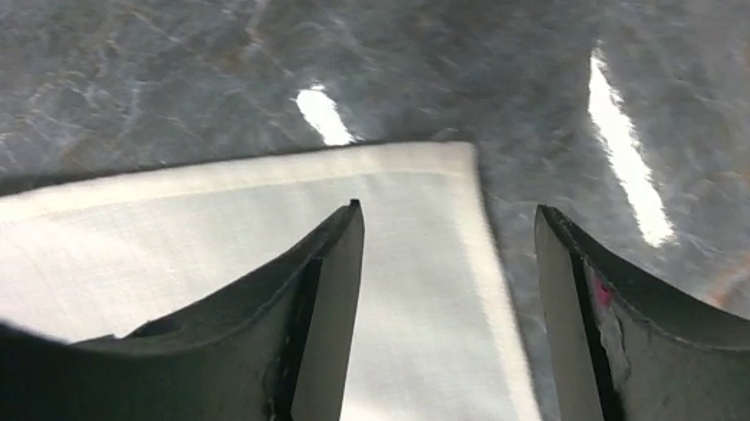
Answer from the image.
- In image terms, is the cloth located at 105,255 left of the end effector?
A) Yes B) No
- A)
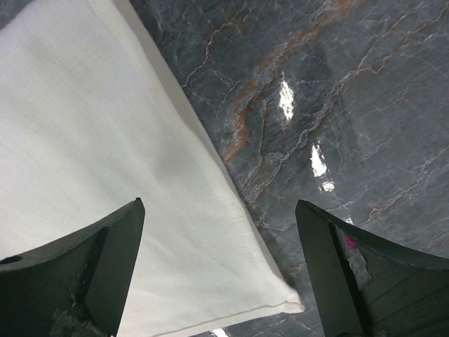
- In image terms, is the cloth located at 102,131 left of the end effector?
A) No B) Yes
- B)
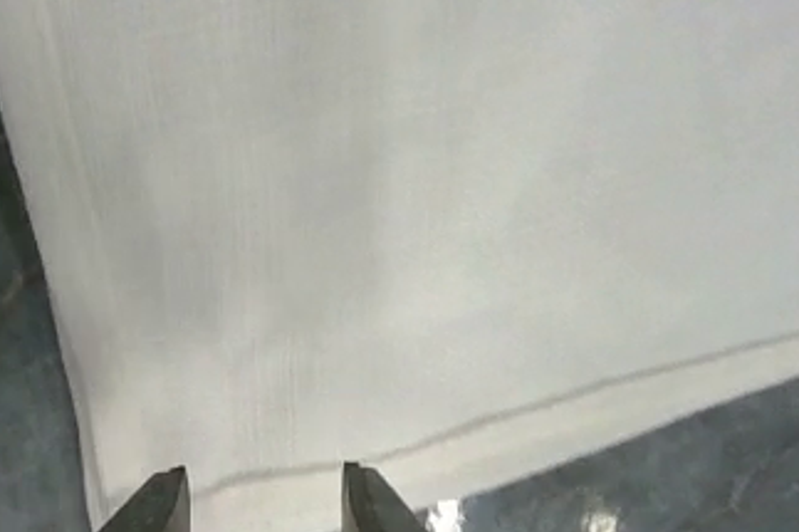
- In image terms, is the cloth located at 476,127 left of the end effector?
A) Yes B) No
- B)
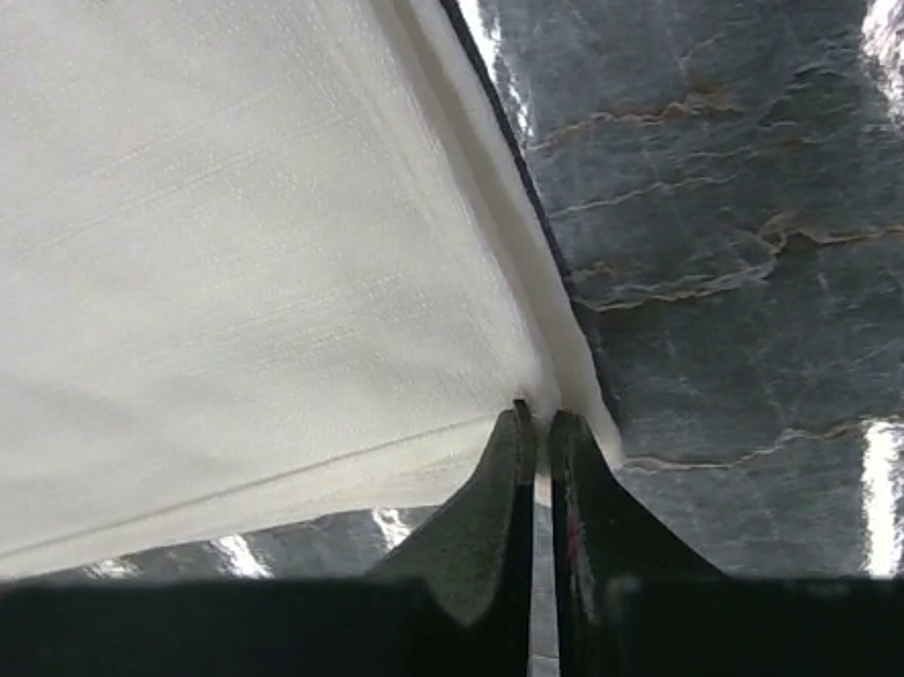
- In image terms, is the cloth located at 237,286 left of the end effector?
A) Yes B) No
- A)
